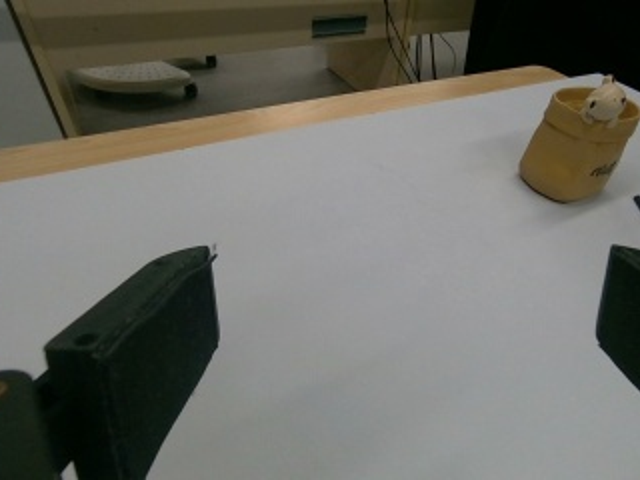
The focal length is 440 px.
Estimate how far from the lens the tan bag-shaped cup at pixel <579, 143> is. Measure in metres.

~0.325 m.

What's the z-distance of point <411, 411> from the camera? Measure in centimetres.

~21.9 cm.

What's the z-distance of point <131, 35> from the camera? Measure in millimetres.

~1258 mm.

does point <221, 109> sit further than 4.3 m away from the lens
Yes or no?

No.

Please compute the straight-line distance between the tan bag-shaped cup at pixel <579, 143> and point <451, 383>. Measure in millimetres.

~226 mm.

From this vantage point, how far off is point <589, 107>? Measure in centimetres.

~30.1 cm.

